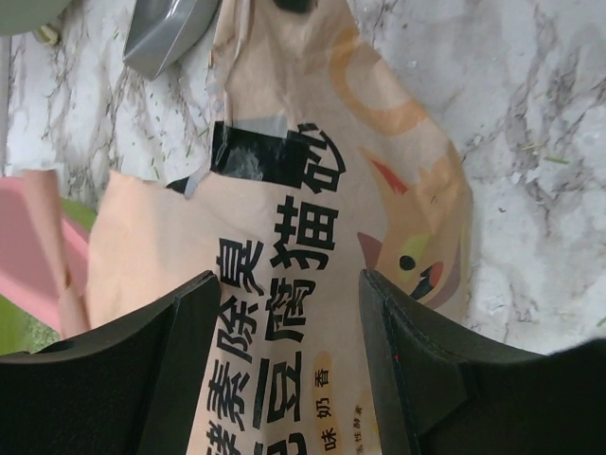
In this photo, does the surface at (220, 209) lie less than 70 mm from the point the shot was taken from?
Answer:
No
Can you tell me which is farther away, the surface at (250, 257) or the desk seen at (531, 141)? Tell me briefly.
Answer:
The desk seen at (531, 141), it's more distant.
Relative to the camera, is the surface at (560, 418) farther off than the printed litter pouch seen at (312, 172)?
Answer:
No
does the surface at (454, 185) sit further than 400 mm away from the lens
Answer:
No
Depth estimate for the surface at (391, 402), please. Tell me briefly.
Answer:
Approximately 97 mm.
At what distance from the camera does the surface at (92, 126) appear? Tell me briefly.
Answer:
About 435 mm.
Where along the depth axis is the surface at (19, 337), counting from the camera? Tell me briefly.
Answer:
The surface at (19, 337) sits about 474 mm away.
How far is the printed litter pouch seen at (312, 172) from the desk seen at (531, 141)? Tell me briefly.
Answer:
approx 192 mm
